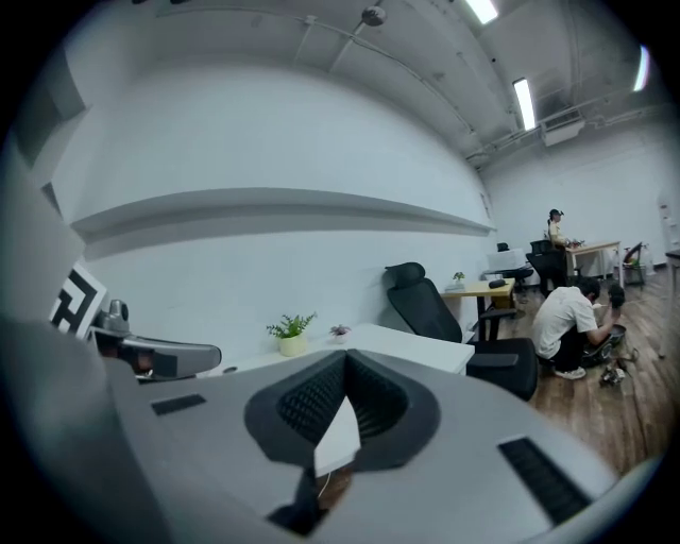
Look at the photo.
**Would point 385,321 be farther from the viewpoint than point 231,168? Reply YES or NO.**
YES

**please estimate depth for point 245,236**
about 700 millimeters

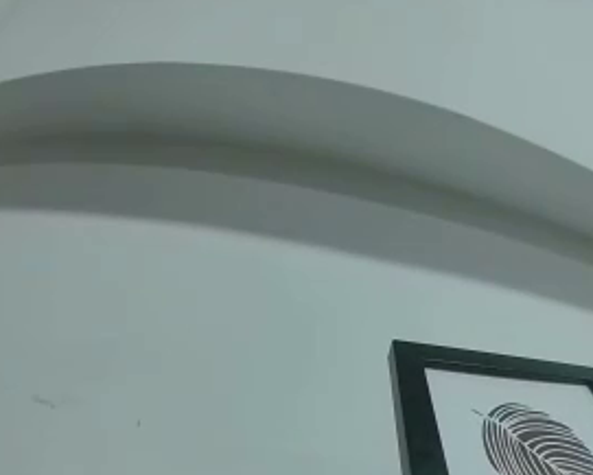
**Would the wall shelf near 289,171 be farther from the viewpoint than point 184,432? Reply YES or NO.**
YES

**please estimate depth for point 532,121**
about 410 millimeters

